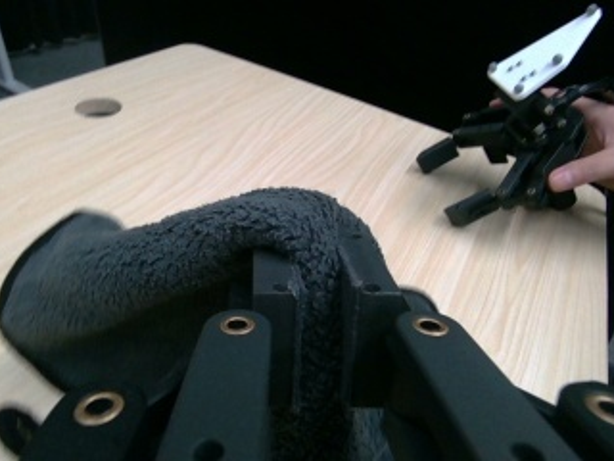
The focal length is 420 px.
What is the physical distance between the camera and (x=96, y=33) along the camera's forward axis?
8.026 feet

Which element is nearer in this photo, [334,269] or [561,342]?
[334,269]

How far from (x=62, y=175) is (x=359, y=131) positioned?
325 mm

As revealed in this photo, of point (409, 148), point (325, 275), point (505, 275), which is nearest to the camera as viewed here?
point (325, 275)

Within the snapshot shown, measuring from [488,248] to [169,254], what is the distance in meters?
0.34

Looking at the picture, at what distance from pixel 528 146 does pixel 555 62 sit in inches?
2.74

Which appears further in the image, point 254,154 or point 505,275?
point 254,154

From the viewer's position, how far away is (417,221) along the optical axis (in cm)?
38.8

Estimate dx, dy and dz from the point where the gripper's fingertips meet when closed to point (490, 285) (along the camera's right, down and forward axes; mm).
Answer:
(143, 35, 225)

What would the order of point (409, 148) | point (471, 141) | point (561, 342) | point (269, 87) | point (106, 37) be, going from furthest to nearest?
point (106, 37)
point (269, 87)
point (409, 148)
point (471, 141)
point (561, 342)

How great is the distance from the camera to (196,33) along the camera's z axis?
1.24m

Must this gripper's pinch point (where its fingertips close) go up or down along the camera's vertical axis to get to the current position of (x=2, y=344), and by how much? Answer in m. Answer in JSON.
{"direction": "down", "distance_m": 0.059}

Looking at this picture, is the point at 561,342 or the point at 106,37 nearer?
the point at 561,342

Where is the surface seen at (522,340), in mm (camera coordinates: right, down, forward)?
(149, 77, 302)

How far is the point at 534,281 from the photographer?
0.35 metres

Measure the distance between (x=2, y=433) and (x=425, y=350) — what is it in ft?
0.73

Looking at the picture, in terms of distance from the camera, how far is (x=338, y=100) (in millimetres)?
563

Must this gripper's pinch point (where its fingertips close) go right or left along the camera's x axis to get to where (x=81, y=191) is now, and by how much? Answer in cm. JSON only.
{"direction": "left", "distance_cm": 19.2}

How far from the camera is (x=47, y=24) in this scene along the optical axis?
7.087 feet

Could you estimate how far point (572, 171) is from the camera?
0.34 m

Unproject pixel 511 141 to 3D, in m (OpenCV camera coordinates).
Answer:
(0.184, -0.081, 0.395)

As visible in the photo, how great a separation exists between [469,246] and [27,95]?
1.620ft

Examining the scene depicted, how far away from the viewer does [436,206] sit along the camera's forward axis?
41.0 centimetres

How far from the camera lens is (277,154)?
43.6 centimetres

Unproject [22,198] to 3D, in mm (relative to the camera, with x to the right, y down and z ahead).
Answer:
(-234, -26, 321)

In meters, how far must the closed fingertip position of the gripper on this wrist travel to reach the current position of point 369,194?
0.30

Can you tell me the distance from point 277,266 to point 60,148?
385mm
